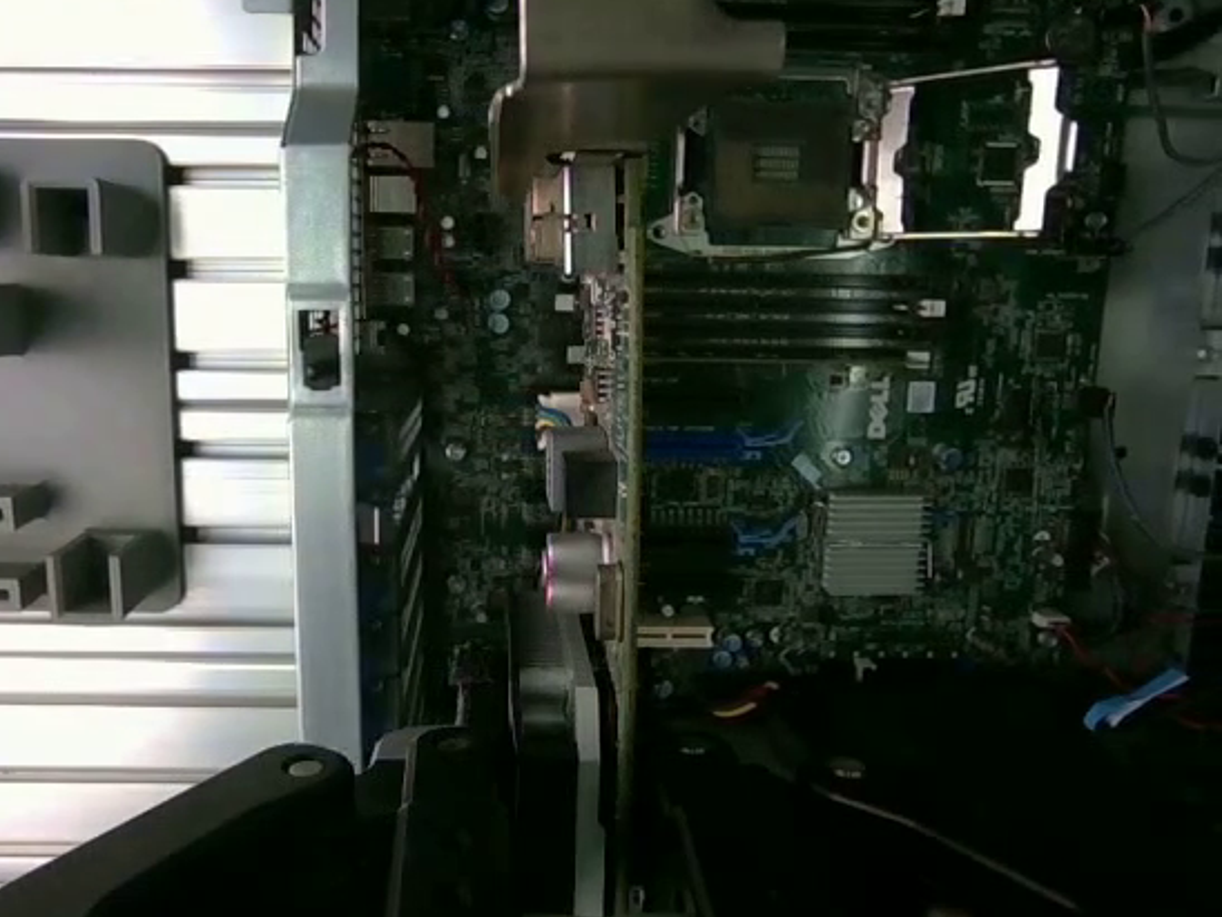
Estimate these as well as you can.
**Question:** For a 10 cm opening, is the open CPU socket narrow enough? Yes or no?
**Answer:** Yes

**Question:** Let's figure out how wide the small finned heatsink is. Report lengths in cm.
**Answer:** 4.3 cm

**Question:** Straight-line distance, the motherboard at (910, 418) to the open CPU socket at (955, 155)? Report lengths in cm.
**Answer:** 11.0 cm

**Question:** Estimate the camera's range to the motherboard. Report lengths in cm.
**Answer:** 37.4 cm

